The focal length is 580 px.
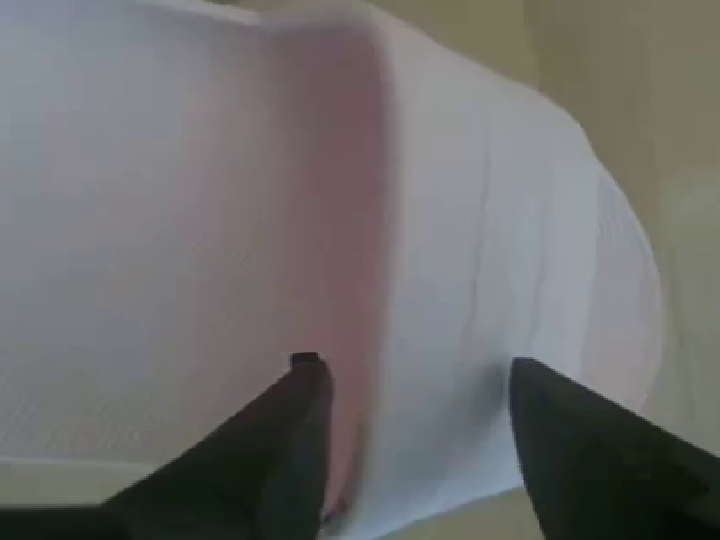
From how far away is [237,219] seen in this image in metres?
0.126

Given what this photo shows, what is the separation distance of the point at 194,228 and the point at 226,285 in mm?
14

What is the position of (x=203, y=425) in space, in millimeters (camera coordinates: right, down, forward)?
(-35, 35, 130)

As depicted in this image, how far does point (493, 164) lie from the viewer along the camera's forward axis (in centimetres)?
10.8

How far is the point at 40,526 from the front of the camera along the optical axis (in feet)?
0.111

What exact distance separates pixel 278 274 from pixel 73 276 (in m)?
0.041

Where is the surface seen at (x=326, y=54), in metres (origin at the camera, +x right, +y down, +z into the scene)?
(-0.006, -0.041, 0.112)

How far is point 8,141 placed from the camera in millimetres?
108

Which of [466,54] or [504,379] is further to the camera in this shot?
[466,54]

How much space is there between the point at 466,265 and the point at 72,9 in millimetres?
87

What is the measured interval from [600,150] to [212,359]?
141mm

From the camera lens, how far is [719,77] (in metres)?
0.208

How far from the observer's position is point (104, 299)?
118 mm

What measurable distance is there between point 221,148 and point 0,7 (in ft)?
0.145

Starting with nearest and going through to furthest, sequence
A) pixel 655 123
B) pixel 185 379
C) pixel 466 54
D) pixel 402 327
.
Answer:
pixel 402 327
pixel 185 379
pixel 466 54
pixel 655 123

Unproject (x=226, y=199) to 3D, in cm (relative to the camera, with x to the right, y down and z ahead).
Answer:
(-2.8, -1.5, 12.5)

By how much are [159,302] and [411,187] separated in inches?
2.36

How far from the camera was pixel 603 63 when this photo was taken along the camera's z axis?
0.181m

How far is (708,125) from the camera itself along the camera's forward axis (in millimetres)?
211

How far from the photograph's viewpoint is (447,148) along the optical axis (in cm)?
10.3

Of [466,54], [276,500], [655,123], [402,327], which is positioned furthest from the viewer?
[655,123]

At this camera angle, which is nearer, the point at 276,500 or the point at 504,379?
the point at 276,500
